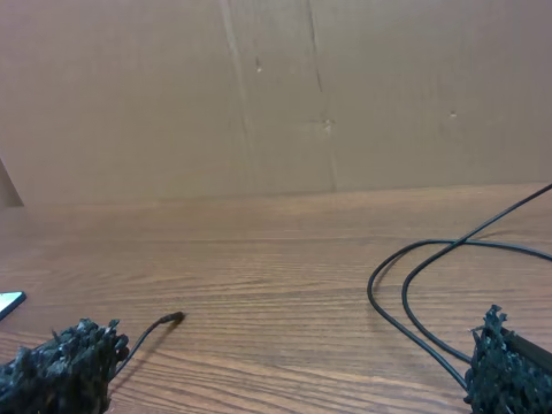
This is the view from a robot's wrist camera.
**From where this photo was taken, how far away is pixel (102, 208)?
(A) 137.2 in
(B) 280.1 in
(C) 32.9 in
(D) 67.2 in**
C

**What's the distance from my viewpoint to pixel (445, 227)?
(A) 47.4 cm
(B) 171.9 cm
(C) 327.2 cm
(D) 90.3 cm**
A

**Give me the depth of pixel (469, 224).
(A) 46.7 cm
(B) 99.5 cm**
A

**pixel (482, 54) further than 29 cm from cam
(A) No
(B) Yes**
B

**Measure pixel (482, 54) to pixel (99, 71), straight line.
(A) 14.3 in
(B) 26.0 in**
B

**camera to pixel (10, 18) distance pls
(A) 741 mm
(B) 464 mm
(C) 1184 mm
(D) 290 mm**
A

